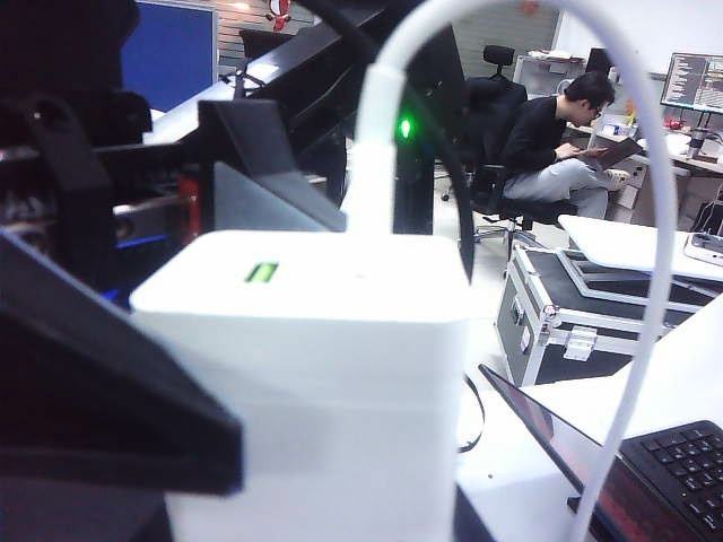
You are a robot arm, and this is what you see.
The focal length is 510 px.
the white charger @ (329, 374) depth (centimetres)	6
farther of the point at (433, 344) and the point at (197, 40)	point at (197, 40)
farther from camera (the point at (584, 381) vs the point at (429, 482))	point at (584, 381)
the point at (264, 456)-to-point at (543, 377) depth gap (centimetres)	152
viewer distance to the point at (644, 481) (centimetres)	54
